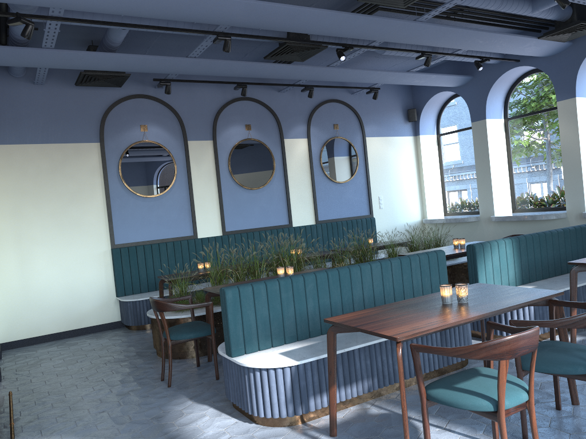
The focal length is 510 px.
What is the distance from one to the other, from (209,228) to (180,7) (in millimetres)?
4026

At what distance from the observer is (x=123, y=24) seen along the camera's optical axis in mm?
5070

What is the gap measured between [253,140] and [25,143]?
339 cm

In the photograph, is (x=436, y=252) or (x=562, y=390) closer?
(x=562, y=390)

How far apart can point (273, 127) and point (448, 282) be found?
151 inches

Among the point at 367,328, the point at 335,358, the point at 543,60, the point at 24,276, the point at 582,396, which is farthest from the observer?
the point at 543,60

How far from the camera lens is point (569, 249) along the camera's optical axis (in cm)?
564

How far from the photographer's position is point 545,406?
336cm

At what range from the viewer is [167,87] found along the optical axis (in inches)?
282

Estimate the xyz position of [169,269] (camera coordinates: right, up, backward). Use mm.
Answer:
(-1856, -754, -7637)

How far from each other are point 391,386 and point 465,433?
2.70ft

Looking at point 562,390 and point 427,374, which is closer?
point 562,390

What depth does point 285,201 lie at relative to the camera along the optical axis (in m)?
8.75

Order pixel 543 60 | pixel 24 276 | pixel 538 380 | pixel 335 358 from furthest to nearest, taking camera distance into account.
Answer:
1. pixel 543 60
2. pixel 24 276
3. pixel 538 380
4. pixel 335 358

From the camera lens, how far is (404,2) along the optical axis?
196 inches

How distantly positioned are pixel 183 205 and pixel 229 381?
4.49m

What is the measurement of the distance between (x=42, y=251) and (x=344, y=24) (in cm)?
489

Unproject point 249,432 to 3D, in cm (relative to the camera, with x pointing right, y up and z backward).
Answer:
(-29, -143, -341)

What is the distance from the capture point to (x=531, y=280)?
530 centimetres

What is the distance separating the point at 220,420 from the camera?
12.0ft

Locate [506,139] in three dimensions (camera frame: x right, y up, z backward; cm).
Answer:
(380, 142, -903)

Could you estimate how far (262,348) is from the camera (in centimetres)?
374
